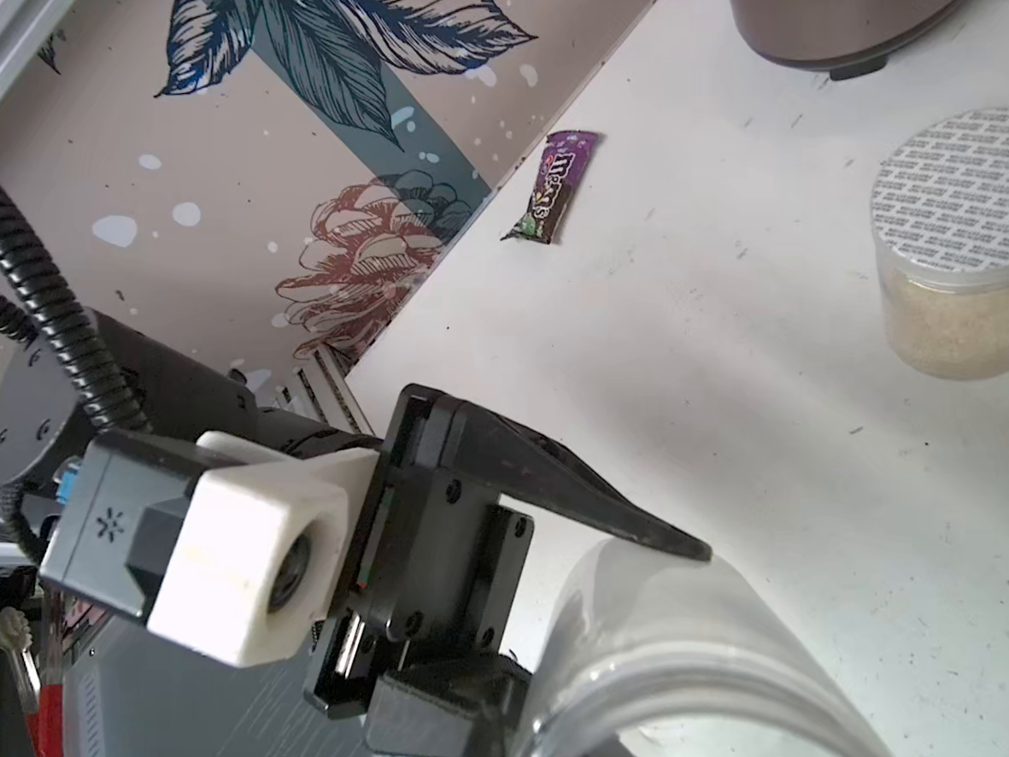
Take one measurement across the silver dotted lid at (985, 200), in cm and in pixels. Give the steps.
Real span ≈ 8.4 cm
Opposite edges: (985, 109), (985, 284)
Apparent span = 284 − 109 = 175 px
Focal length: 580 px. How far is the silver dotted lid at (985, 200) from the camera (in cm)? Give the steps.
Distance = focal length × real span / apparent span = 580 × 8.4 / 175 = 27.8 cm
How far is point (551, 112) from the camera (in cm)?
70.5
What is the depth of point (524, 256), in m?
0.583
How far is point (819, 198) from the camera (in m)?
0.437
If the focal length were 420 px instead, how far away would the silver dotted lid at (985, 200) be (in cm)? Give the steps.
Distance = focal length × real span / apparent span = 420 × 8.4 / 175 = 20.2 cm
